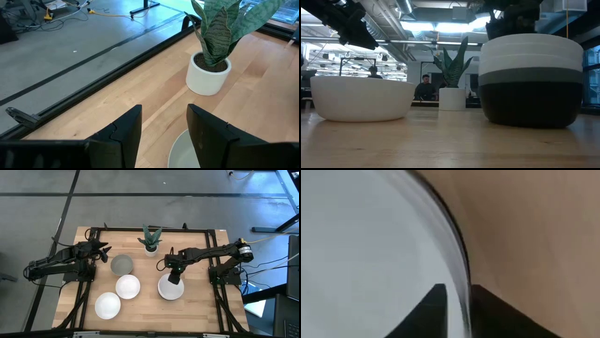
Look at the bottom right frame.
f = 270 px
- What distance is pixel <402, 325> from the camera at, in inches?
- About 2.8in from the camera.
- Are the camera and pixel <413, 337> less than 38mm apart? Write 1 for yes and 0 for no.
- 0
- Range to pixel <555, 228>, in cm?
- The camera is 20.0cm from pixel <555, 228>.
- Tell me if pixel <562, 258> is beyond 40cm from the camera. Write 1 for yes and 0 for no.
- 0
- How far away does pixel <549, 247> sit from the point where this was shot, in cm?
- I'd say 20.3cm.
